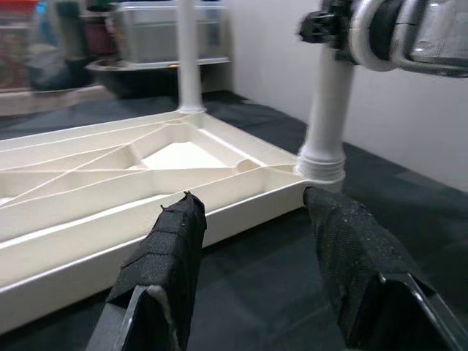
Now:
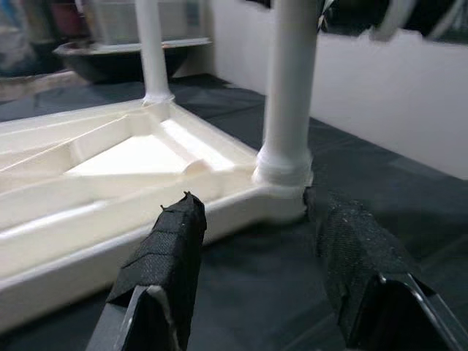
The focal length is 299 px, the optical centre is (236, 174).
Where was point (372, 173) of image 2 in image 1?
[380, 183]
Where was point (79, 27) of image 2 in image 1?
[108, 46]
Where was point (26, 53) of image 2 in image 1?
[61, 69]
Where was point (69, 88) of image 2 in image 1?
[100, 101]
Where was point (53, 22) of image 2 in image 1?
[85, 41]
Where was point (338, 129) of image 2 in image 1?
[350, 143]
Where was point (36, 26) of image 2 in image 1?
[70, 45]
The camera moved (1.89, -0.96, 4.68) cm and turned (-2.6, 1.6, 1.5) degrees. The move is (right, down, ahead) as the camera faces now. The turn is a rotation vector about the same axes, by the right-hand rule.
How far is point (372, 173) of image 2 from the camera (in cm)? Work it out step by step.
Match in image 1: (380, 183)
Lens distortion: small
With the camera's turn undone = (380, 183) rotated by (2.6, -1.6, -1.5) degrees = (370, 166)
Parallax in y = 166 - 173 = -7 px, too small to triangulate
Depth by eye ~ 35.6 cm
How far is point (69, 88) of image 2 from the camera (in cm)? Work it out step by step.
Match in image 1: (100, 101)
Lens distortion: small
With the camera's turn undone = (100, 101) rotated by (2.6, -1.6, -1.5) degrees = (86, 89)
Parallax in x = 86 - 69 = 17 px
Pixels from centre = 86 - 236 = -150 px
Depth = (focal length * move right - pixels from centre * move ahead) / parallax = (299 * 1.89 - (-150) * 4.68) / 17 = (565.11 - (-702)) / 17 = 1267.11 / 17 = 74.5 cm
